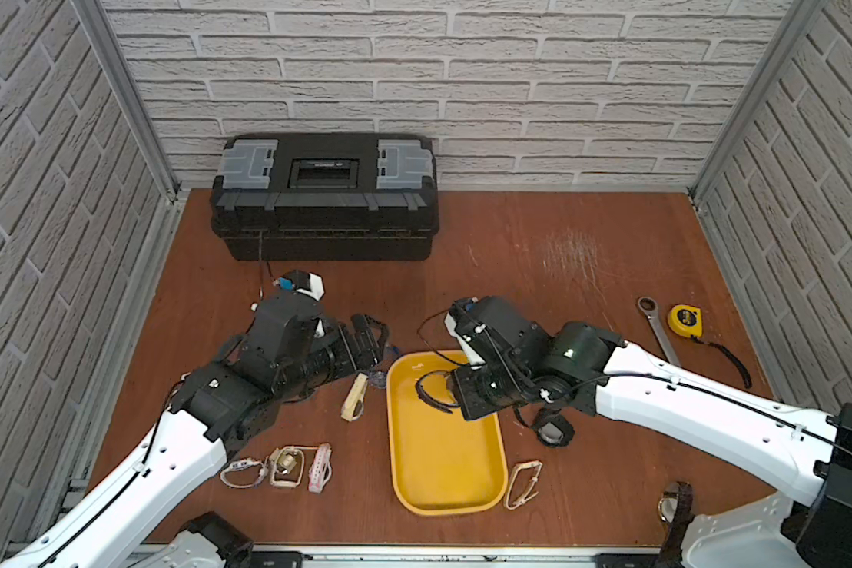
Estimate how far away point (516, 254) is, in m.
1.125
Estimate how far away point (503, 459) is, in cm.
80.3
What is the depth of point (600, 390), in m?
0.519
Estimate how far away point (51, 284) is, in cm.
86.3
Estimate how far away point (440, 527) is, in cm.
80.3
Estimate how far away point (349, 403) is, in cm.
87.9
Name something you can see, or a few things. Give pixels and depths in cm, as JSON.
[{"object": "brown leather strap watch", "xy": [676, 506], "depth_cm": 78.0}, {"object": "black digital watch", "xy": [552, 428], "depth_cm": 84.7}, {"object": "cream oval face watch", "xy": [522, 489], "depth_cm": 83.4}, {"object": "black plastic toolbox", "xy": [306, 196], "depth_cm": 97.3}, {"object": "pink white strap watch", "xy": [321, 471], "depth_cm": 81.7}, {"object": "yellow tape measure", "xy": [686, 320], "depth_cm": 99.7}]
